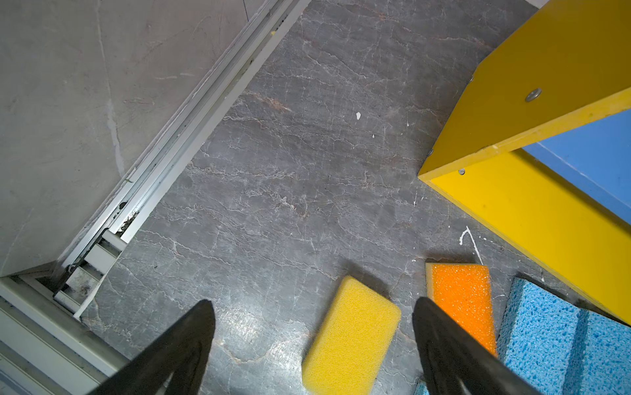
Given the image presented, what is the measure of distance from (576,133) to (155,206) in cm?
40.2

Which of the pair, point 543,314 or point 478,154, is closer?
point 478,154

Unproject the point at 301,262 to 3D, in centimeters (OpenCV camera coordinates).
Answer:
(-1.7, 8.6, 27.2)

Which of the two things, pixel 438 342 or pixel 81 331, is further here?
pixel 81 331

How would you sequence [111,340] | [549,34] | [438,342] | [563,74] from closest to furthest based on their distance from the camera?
[438,342]
[563,74]
[549,34]
[111,340]

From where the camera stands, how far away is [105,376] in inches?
9.38

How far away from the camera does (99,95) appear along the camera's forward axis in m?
0.235

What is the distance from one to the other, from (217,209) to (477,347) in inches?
10.61

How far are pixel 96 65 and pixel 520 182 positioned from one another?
51.0 centimetres

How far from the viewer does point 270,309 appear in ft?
0.856

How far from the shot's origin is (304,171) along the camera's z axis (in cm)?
29.0

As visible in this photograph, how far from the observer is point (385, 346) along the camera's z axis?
244mm

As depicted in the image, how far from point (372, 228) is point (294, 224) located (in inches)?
3.98

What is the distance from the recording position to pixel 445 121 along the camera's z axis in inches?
12.48

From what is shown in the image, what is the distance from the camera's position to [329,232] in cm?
28.0

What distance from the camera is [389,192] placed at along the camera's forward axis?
294mm

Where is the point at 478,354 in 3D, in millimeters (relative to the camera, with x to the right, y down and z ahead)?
(47, 45, 63)

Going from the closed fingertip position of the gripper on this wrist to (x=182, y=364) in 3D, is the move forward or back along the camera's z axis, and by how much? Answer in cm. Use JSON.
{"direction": "back", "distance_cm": 1.8}

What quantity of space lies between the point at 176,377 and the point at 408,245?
0.877ft

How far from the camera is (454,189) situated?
0.289m

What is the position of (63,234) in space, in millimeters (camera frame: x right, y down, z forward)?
(-323, 57, 284)

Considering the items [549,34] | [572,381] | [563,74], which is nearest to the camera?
[563,74]

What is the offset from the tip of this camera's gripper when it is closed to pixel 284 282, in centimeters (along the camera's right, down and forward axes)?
(-3.7, 5.6, 17.3)

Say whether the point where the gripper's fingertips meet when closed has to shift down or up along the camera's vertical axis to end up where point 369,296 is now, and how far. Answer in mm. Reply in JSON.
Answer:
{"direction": "down", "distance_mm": 64}

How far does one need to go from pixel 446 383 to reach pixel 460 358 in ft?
0.063

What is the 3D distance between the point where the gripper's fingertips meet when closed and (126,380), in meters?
0.061
